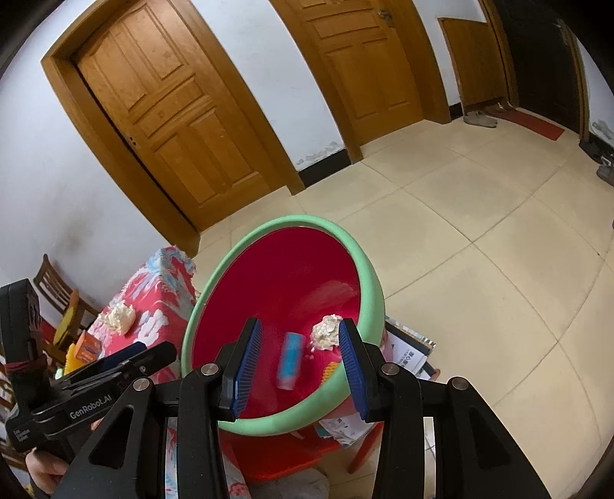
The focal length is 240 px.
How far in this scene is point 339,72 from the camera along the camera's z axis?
46.84 inches

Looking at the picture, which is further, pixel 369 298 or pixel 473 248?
pixel 473 248

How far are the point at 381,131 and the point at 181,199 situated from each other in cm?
158.6

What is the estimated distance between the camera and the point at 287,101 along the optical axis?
3.638 feet

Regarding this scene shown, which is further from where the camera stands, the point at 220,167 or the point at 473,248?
the point at 220,167

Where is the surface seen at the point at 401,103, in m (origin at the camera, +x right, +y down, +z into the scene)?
(0.771, -1.228, 1.408)

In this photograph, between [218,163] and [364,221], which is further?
[218,163]

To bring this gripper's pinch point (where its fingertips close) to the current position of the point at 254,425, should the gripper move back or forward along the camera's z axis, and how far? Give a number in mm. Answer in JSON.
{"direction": "forward", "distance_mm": 23}

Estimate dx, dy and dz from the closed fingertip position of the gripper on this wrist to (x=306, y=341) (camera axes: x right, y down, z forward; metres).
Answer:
(0.008, 0.112, 0.306)

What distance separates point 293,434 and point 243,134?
1.57 meters

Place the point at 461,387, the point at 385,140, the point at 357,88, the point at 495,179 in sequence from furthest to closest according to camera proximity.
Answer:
the point at 385,140, the point at 357,88, the point at 495,179, the point at 461,387

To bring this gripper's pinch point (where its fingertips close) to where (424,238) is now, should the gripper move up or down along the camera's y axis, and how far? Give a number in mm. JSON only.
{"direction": "up", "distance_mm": 132}

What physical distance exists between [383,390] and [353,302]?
13.00 inches

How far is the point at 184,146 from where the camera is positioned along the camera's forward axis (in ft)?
4.32

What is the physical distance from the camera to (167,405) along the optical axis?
0.201 ft

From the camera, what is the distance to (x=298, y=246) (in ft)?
1.02

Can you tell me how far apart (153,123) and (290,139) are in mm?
951

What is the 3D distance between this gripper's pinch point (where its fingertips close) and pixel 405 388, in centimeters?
7.4

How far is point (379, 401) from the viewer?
0.06 metres

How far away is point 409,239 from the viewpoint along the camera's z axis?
878mm

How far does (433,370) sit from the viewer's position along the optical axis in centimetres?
33.1

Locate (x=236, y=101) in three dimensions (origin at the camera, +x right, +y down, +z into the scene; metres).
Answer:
(-0.410, -1.005, 1.195)

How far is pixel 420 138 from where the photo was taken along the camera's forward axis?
1343mm

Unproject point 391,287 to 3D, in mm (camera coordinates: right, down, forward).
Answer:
(311, 86, 782)

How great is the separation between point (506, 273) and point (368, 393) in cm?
84.7

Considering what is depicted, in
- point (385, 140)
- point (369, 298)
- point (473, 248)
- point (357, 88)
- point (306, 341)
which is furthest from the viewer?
point (385, 140)

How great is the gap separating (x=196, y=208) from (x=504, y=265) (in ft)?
6.13
